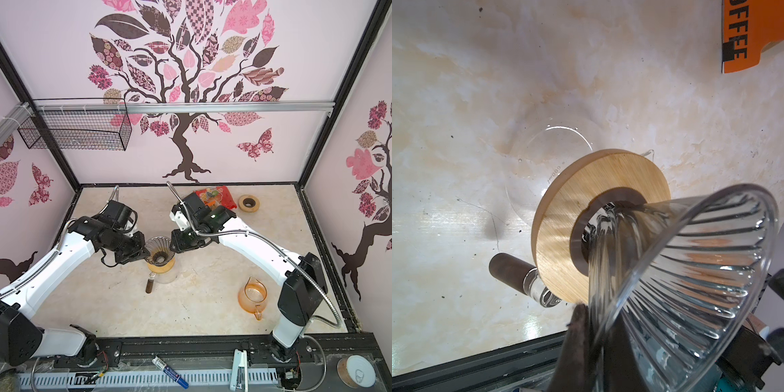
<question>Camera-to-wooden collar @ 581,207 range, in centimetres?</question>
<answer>13.2</answer>
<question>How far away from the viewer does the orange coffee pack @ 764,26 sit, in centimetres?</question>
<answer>24.2</answer>
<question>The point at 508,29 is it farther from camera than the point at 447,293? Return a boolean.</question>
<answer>false</answer>
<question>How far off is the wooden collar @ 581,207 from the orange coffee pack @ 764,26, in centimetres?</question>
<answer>29.1</answer>
